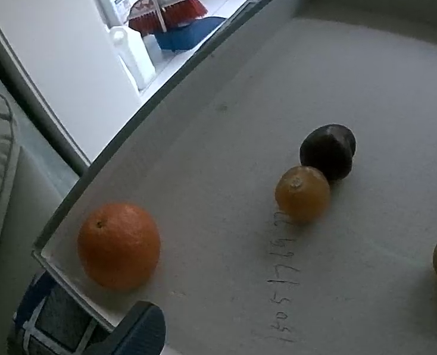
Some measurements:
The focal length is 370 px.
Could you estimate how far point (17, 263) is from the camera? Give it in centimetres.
About 50.6 cm.
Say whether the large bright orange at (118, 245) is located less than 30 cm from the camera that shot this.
Yes.
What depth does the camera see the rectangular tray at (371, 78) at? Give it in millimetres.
About 207 mm.
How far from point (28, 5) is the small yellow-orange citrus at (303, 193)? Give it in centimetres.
About 80.5 cm.
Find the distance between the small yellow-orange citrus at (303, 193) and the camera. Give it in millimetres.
About 146 mm.
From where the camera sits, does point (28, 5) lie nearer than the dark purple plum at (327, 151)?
No.
